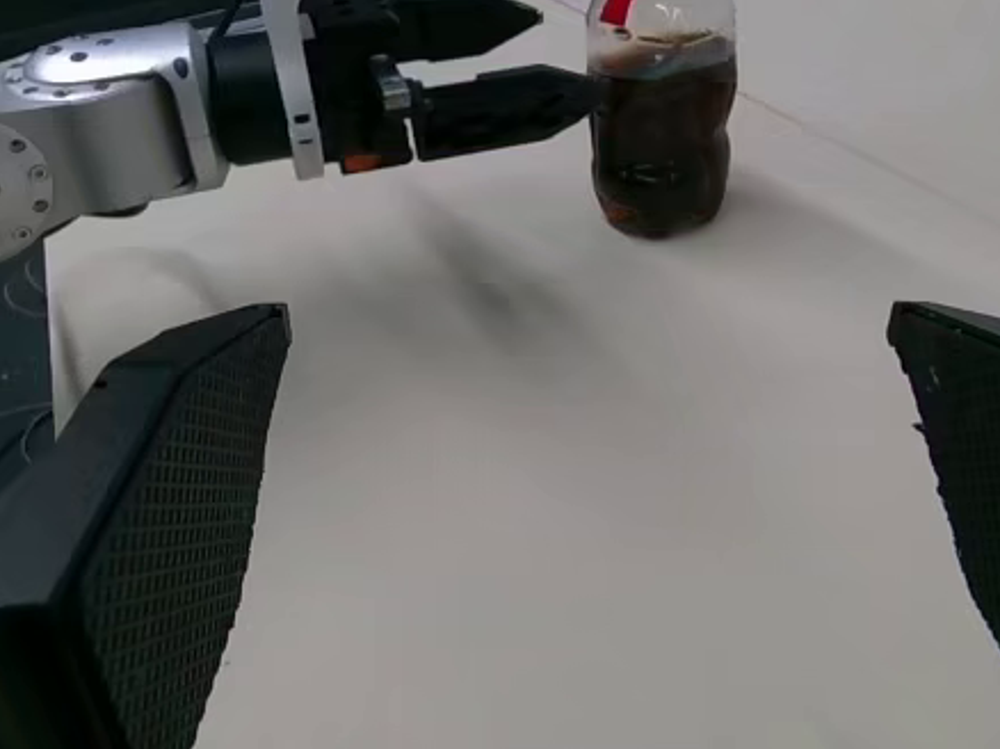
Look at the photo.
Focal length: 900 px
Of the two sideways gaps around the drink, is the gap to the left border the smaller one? No
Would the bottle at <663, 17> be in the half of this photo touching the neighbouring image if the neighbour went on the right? Yes
